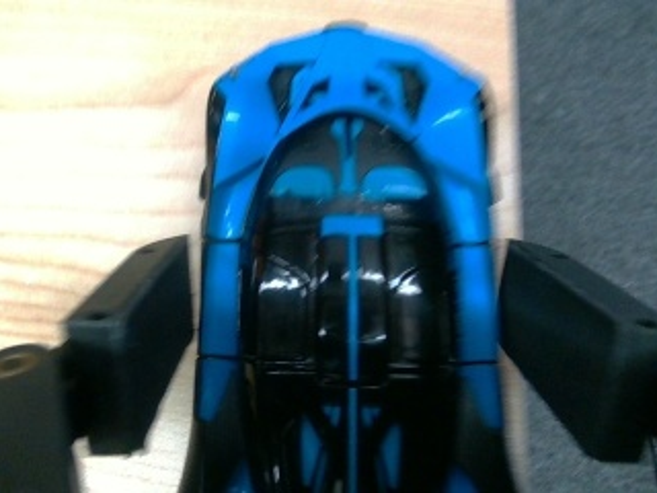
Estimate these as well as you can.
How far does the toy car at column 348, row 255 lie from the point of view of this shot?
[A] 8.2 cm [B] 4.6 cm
[A] 8.2 cm
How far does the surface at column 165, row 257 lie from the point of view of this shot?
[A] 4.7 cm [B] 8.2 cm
[B] 8.2 cm
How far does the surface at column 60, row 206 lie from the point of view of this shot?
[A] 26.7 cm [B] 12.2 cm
[B] 12.2 cm
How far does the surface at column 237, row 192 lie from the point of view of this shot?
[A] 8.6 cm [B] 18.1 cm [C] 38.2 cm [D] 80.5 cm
[A] 8.6 cm
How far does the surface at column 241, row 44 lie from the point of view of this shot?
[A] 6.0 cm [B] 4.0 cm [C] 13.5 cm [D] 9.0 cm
[C] 13.5 cm
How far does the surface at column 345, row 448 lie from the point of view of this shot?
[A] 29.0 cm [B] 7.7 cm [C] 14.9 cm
[B] 7.7 cm
